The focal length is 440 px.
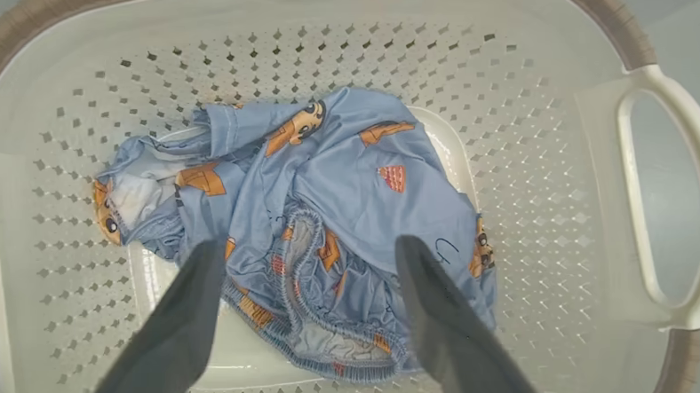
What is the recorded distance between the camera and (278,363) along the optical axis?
0.284m

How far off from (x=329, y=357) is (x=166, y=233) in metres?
0.125

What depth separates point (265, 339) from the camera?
0.270 meters

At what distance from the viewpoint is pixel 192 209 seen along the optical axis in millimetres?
244

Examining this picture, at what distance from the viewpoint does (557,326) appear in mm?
257

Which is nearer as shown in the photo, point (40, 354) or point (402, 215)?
point (40, 354)

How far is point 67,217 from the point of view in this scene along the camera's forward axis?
20.9 cm

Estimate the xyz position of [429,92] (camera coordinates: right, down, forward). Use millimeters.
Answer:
(51, -68, 290)

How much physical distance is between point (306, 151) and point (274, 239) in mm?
58

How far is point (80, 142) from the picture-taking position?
0.212m

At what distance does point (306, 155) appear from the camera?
0.270 meters

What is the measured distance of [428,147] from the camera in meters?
0.291

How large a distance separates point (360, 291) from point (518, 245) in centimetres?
10.1

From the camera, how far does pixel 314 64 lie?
23.5 cm

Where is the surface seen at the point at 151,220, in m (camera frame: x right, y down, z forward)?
(-0.118, 0.015, 0.252)

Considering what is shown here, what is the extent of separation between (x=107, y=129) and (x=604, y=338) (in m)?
0.280

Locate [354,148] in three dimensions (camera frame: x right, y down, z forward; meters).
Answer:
(0.003, -0.030, 0.275)

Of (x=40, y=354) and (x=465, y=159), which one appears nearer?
(x=40, y=354)

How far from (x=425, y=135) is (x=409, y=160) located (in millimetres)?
19

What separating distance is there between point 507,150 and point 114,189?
0.787 feet
